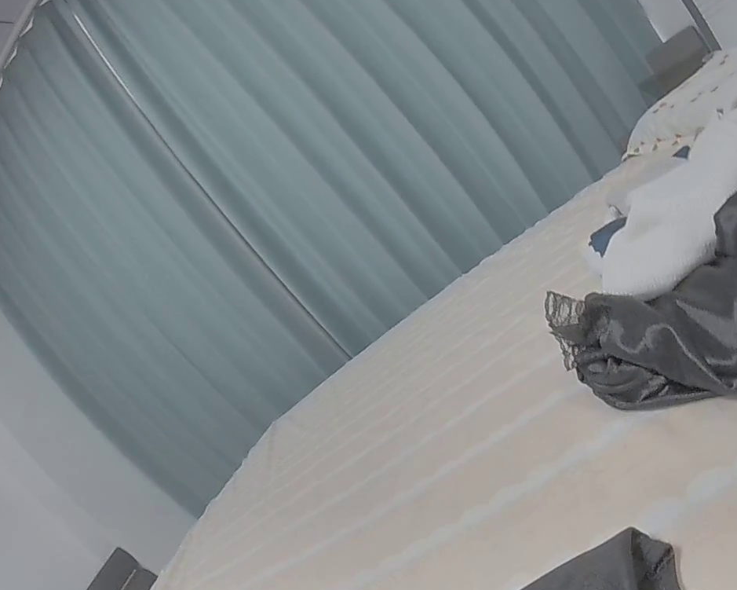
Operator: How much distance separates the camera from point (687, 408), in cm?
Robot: 18.0 centimetres
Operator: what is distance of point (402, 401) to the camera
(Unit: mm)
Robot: 607 millimetres
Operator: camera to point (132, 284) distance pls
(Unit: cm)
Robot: 191.6 centimetres
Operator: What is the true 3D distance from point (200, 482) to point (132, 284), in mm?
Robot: 1149 millimetres
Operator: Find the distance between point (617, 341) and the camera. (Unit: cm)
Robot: 22.5 centimetres
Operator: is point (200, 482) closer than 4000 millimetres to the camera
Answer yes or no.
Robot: Yes
